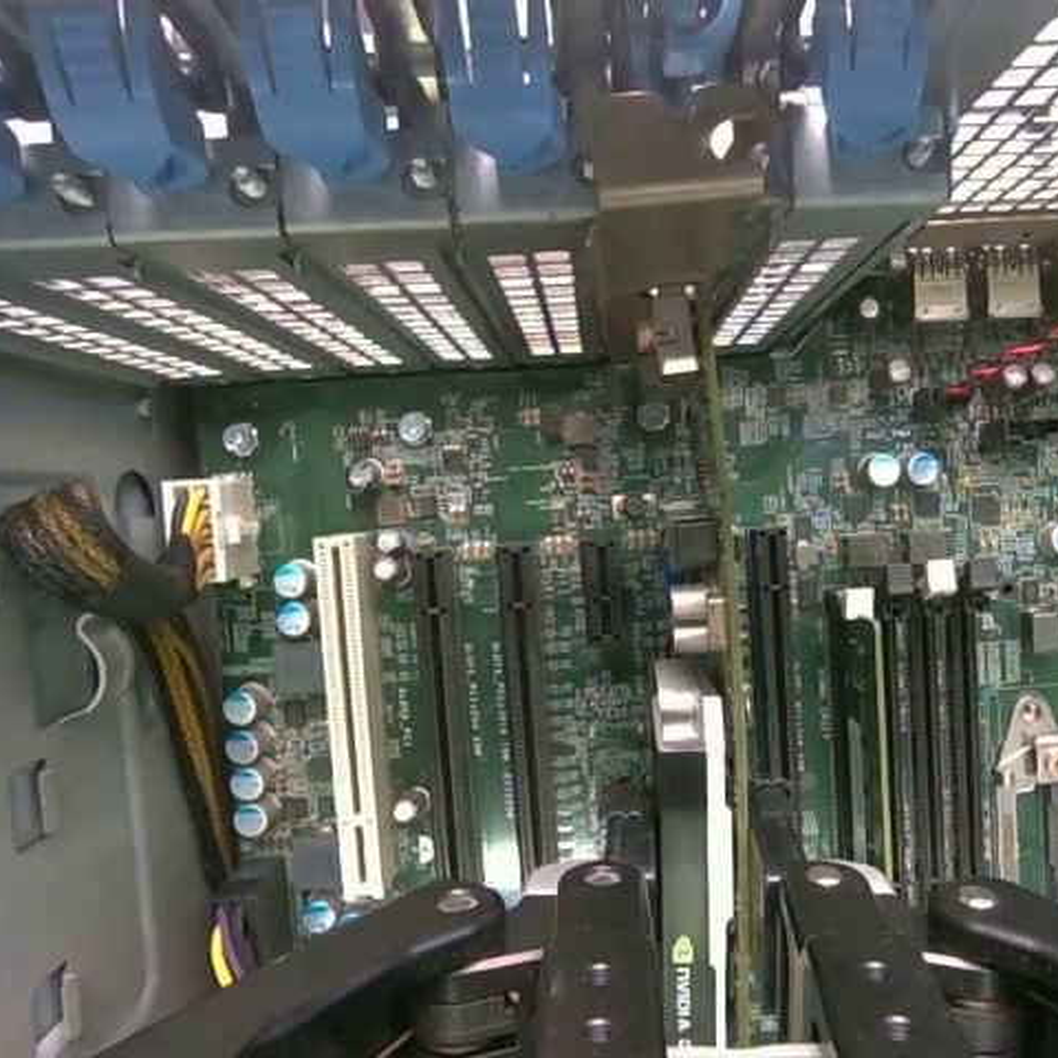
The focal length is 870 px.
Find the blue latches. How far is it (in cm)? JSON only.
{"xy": [311, 78], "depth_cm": 8.9}
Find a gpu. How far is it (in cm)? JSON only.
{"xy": [699, 862], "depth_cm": 13.3}
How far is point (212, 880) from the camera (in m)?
0.208
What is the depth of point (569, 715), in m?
0.216
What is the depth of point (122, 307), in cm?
13.2
